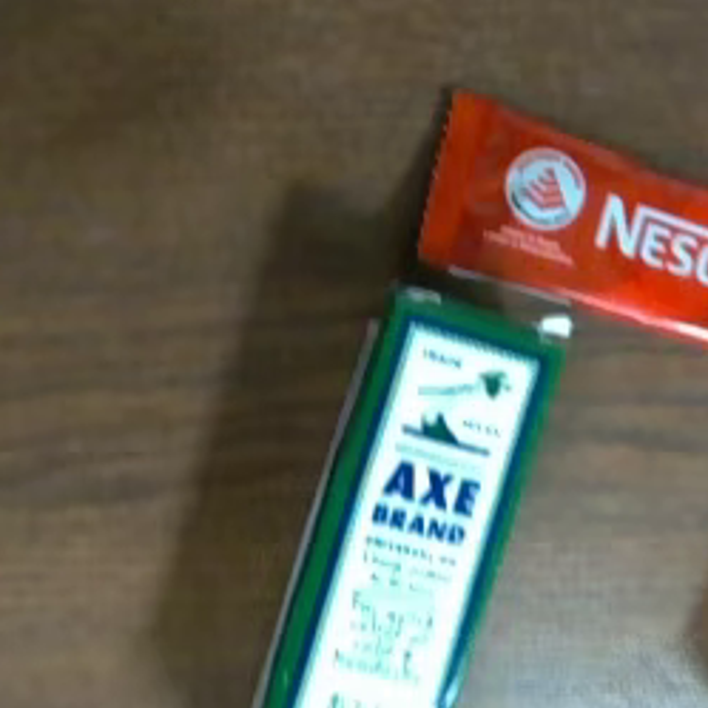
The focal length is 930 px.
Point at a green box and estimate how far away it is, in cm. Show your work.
Position in the image: (447, 399)
Opposite edges: (305, 536), (487, 593)
Apparent size = √((487 - 305)² + (593 - 536)²) = 191 px
Real size ≈ 3.2 cm
Depth = focal length × real size / apparent size = 930 × 3.2 / 191 = 15.6 cm
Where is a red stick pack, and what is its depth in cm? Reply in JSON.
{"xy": [555, 223], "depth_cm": 17.4}
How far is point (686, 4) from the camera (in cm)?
18.8
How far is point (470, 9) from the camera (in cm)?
18.0
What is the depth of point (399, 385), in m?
0.153
